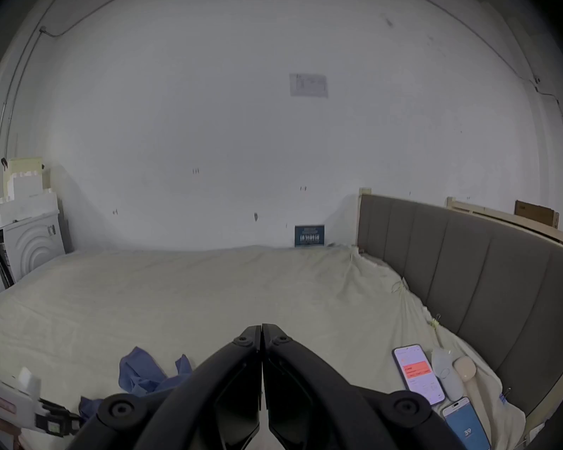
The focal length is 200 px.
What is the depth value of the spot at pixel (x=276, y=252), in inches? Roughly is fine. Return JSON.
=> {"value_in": 41}
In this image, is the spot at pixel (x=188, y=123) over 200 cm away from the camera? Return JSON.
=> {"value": false}
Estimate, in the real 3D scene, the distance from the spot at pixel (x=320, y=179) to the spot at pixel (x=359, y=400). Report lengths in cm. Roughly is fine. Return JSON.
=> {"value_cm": 113}
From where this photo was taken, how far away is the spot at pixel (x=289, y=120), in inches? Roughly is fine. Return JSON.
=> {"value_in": 41}
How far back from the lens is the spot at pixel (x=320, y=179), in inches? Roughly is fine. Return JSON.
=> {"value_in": 44}
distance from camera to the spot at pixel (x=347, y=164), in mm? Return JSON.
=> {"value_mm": 1105}
